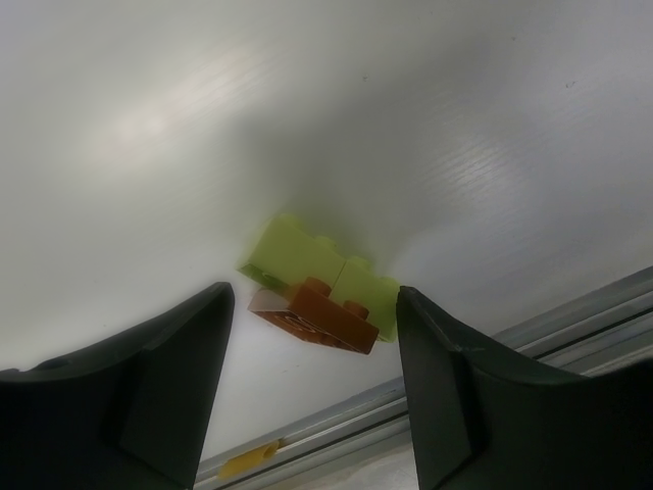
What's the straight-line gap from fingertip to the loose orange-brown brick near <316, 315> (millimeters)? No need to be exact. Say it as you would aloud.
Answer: twenty-two millimetres
